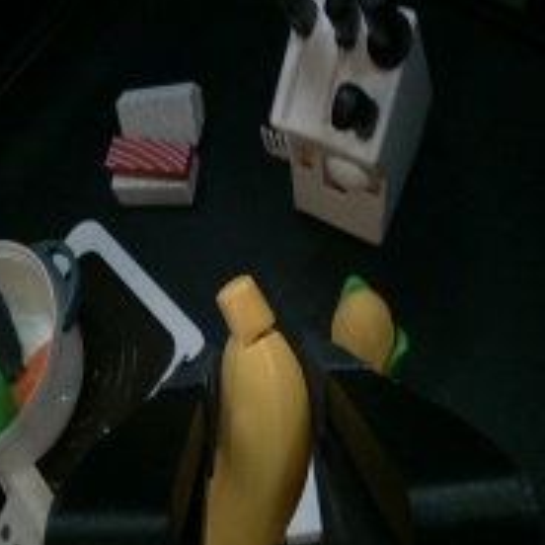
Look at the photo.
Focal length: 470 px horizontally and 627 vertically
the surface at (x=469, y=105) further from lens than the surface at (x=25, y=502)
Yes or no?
Yes

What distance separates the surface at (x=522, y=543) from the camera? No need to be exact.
0.07 m

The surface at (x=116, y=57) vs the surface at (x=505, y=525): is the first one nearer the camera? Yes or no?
No

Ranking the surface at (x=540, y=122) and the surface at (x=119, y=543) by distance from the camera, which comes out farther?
The surface at (x=540, y=122)

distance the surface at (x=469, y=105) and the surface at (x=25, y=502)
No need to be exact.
0.40 m

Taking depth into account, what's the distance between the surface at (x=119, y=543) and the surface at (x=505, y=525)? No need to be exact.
0.06 m

